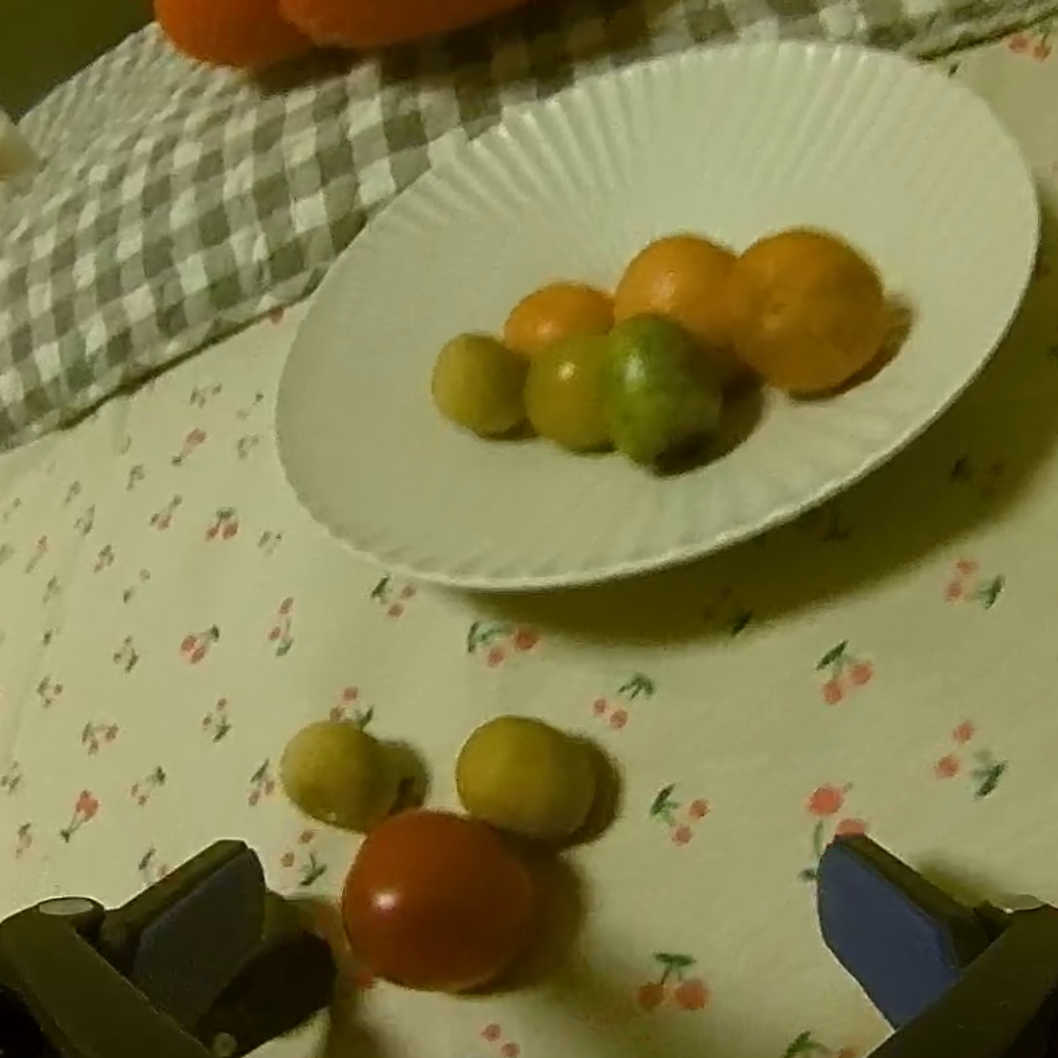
Query: From the camera's view, is the claim 'the red fruit at (436, 898) is not left of the orange fruit at (814, 318)' mistaken?
Result: Yes
Query: Counting pixel rows from the top of the image, which of the orange fruit at (814, 318) or the red fruit at (436, 898) has the lower row index?
Result: The orange fruit
Query: If the photo were flipped horizontally, which side would the orange fruit at (814, 318) be on, left or right?
Result: Left
